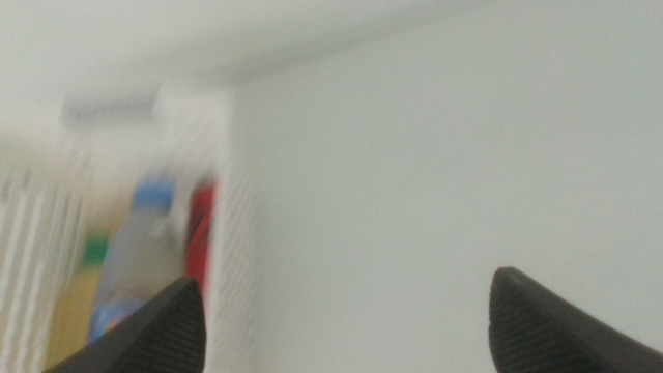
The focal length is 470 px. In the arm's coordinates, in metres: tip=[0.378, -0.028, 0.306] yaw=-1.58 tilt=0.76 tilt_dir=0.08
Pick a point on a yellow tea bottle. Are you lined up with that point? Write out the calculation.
Yellow tea bottle: at (70, 305)
Going straight down, the gripper lands at: (379, 350)
Error right in the image: about -0.255 m
Error up in the image: about 0.048 m
Image right, in the arm's axes = (cos(yaw), sin(yaw)) = (cos(-1.58), sin(-1.58)) = (-0.009, -1.000)
Image up, in the arm's axes = (-sin(yaw), cos(yaw)) = (1.000, -0.009)
Move = error right * image right + error up * image up = -0.255 * (-0.009, -1.000) + 0.048 * (1.000, -0.009) = (0.050, 0.255) m
New position = tip + move = (0.378, -0.028) + (0.050, 0.255) = (0.428, 0.227) m
Distance to move = sqrt(0.050^2 + 0.255^2) = 0.260 m
Lined up (within 0.02 m)? 0.260 >= 0.02, so no
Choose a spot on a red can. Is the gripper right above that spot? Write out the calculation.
Red can: at (202, 233)
Going straight down, the gripper lands at: (379, 350)
Error right in the image: about -0.148 m
Error up in the image: about 0.106 m
Image right, in the arm's axes = (cos(yaw), sin(yaw)) = (cos(-1.58), sin(-1.58)) = (-0.009, -1.000)
Image up, in the arm's axes = (-sin(yaw), cos(yaw)) = (1.000, -0.009)
Move = error right * image right + error up * image up = -0.148 * (-0.009, -1.000) + 0.106 * (1.000, -0.009) = (0.107, 0.147) m
New position = tip + move = (0.378, -0.028) + (0.107, 0.147) = (0.485, 0.119) m
Distance to move = sqrt(0.107^2 + 0.147^2) = 0.182 m
Lined up (within 0.02 m)? 0.182 >= 0.02, so no
